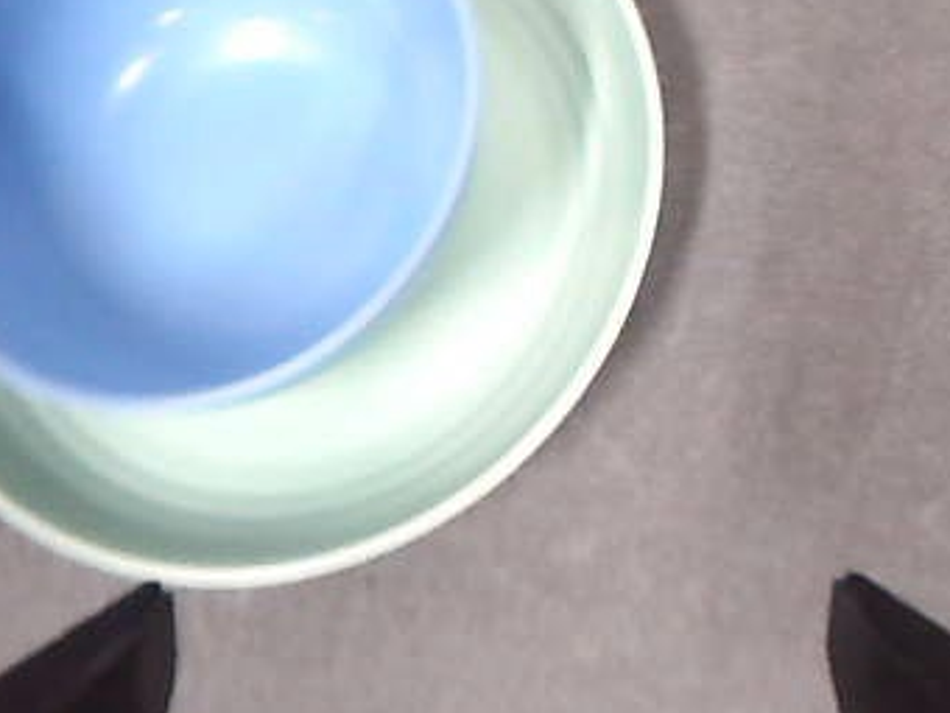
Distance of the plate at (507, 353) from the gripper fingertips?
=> approx 0.187 m
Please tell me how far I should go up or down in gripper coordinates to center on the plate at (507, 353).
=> You'd move 0.048 m down.
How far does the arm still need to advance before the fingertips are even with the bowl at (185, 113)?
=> About 0.239 m along the axis.
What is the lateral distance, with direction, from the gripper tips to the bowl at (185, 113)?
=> That's 0.087 m to the left.
